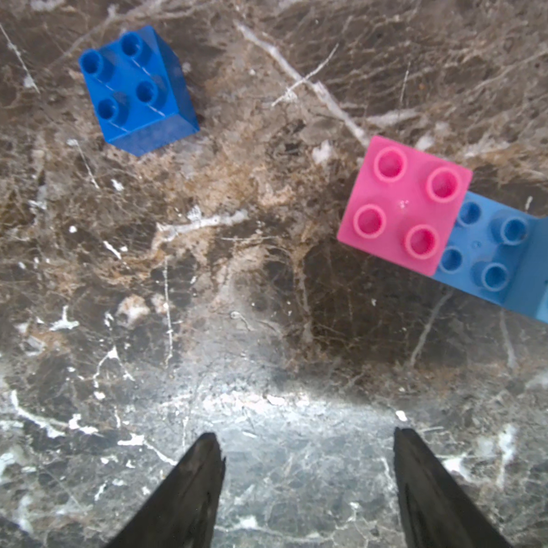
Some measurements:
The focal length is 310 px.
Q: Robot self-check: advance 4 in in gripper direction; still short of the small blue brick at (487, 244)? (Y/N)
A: N
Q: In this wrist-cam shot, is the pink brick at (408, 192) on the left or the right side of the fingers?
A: right
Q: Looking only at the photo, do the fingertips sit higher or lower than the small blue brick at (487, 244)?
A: lower
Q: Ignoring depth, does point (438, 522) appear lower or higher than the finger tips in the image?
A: lower
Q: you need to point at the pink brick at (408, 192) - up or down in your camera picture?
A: up
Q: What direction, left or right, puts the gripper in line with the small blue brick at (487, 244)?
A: right
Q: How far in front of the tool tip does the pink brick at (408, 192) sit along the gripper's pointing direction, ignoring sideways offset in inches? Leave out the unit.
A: 1.2
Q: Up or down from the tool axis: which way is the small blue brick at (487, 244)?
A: up
